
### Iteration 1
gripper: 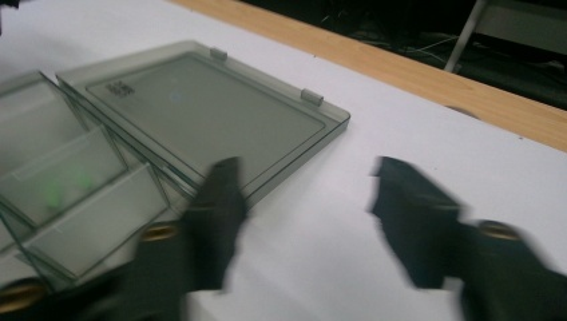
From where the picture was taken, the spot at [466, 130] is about 9.4 inches away.
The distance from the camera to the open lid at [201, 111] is 9.8 inches.
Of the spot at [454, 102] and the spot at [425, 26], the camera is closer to the spot at [454, 102].
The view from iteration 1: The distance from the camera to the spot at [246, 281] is 6.2 inches.
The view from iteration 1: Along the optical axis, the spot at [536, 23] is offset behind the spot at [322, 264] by 39.9 inches.

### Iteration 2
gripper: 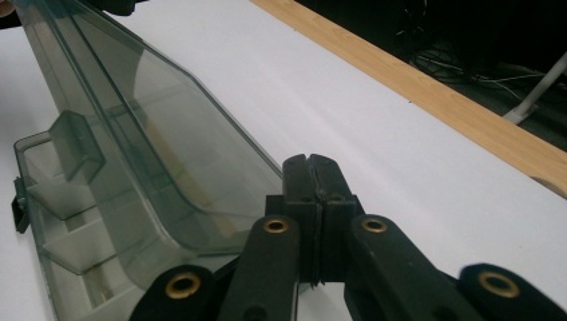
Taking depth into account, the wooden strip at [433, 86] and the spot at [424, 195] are 8.3 inches apart.
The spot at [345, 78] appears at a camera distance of 13.9 inches.
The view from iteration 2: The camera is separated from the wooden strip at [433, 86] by 15.4 inches.
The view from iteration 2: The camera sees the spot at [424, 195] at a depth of 9.7 inches.
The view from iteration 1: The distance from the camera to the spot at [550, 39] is 46.5 inches.
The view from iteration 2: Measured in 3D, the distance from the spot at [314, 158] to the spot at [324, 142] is 7.0 inches.
